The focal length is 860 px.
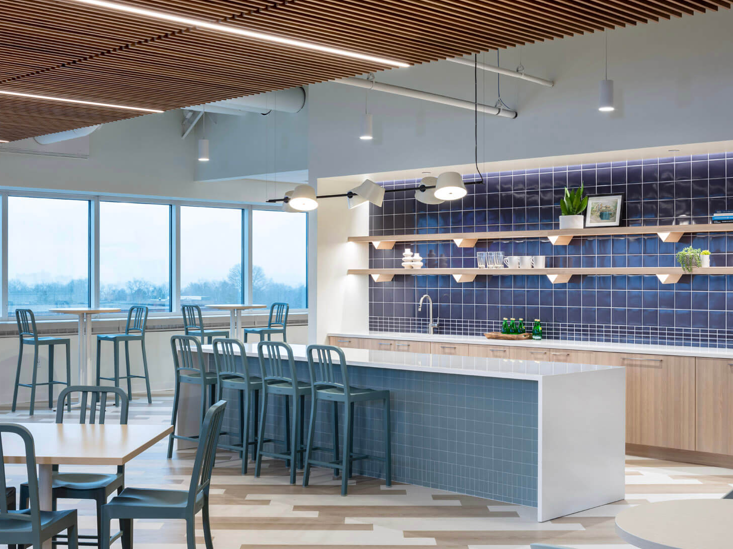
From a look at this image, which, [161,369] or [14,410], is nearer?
[14,410]

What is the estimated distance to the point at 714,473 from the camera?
644 cm

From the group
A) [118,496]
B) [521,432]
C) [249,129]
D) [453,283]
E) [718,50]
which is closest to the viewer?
[118,496]

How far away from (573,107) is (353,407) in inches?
125

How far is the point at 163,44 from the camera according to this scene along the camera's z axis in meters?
3.95

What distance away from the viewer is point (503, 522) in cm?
510

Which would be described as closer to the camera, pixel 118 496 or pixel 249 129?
pixel 118 496

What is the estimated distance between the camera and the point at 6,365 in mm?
10201

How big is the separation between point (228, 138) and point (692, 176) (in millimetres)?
6426

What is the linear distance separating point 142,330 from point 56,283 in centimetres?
139

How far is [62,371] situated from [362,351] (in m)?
5.30

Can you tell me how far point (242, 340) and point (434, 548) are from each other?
7.04 meters

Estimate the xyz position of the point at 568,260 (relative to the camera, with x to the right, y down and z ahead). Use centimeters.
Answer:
(192, -13, 817)

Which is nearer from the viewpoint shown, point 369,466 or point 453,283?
point 369,466

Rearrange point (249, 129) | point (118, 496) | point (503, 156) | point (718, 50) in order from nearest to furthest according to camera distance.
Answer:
point (118, 496) < point (718, 50) < point (503, 156) < point (249, 129)

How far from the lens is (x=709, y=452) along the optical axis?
664 cm

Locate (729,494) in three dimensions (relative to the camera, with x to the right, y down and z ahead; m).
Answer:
(1.31, 0.79, 3.11)

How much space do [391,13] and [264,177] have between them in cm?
866

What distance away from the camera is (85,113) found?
5.74 m

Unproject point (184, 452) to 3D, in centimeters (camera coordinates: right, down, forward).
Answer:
(-151, 148, 718)

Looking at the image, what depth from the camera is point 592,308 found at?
7996mm

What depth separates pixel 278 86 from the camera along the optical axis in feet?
15.9

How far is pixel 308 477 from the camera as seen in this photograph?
6.12 meters
